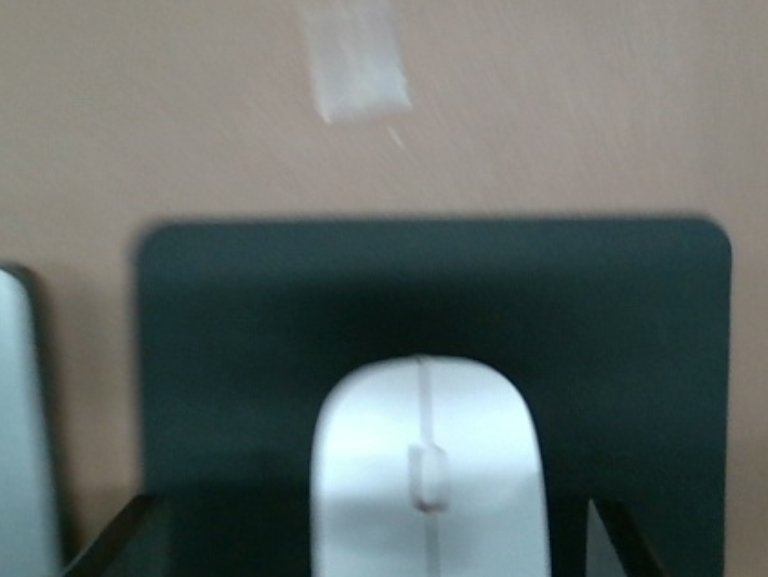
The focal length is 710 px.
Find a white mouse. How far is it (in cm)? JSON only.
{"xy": [430, 541], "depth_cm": 18.1}
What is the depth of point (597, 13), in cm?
19.3
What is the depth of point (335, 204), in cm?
19.4
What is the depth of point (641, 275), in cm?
19.7
